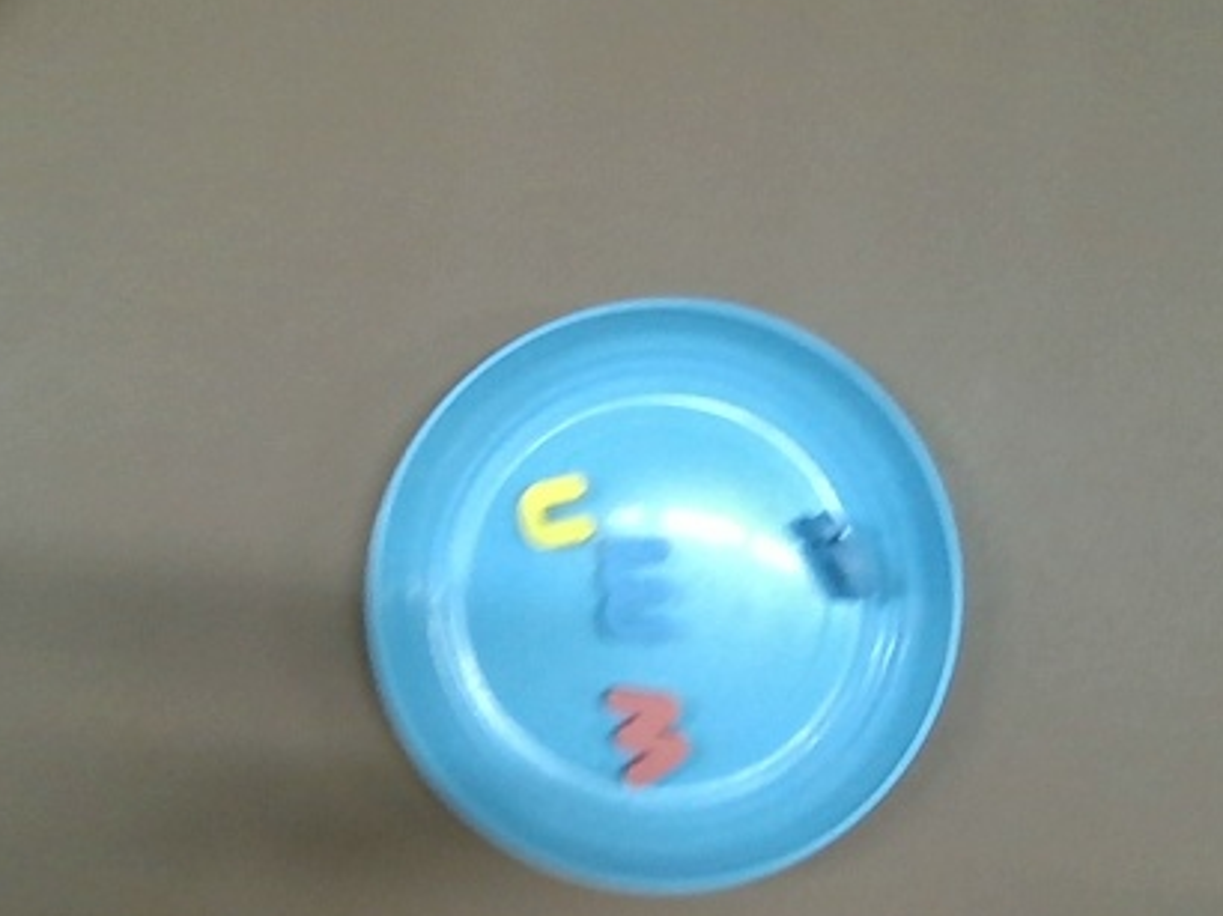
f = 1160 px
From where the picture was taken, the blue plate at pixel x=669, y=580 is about 40.4cm away.
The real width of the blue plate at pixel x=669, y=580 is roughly 19.7cm.
